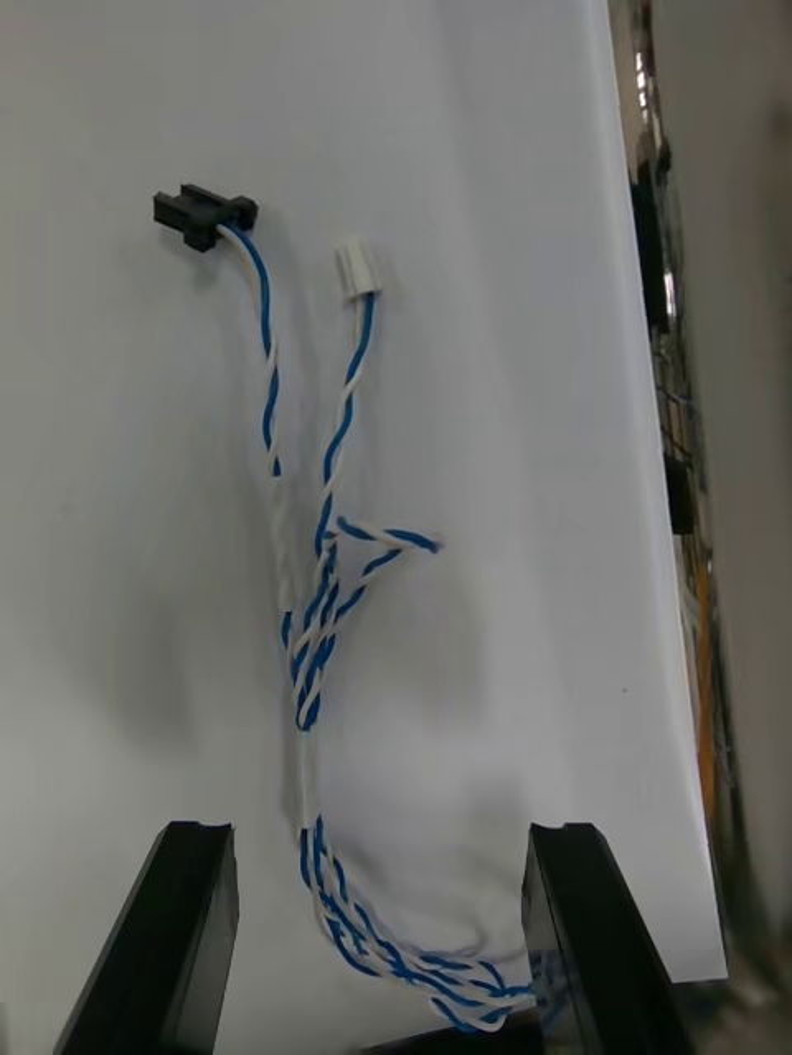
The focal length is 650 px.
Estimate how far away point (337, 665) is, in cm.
11.8
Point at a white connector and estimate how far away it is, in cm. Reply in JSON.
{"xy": [355, 269], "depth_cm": 10.0}
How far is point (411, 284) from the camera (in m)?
0.10
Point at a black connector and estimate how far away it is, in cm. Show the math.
Position in the image: (203, 213)
Edge pixels: (154, 209), (249, 230)
Apparent size = √((249 − 154)² + (230 − 209)²) = 97 px
Real size ≈ 1.4 cm
Distance from the camera = focal length × real size / apparent size = 650 × 1.4 / 97 = 9.4 cm
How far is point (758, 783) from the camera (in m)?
0.13
